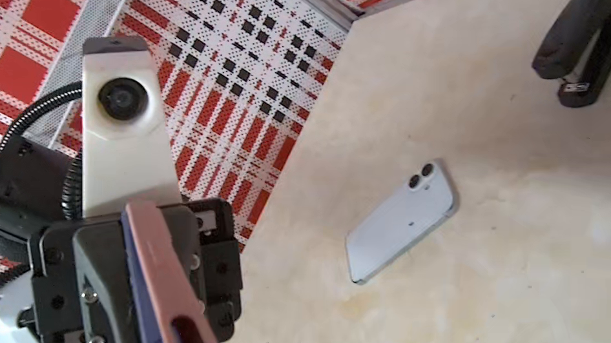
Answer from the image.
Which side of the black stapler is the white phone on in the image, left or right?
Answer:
left
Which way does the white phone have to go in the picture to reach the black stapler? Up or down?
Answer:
up
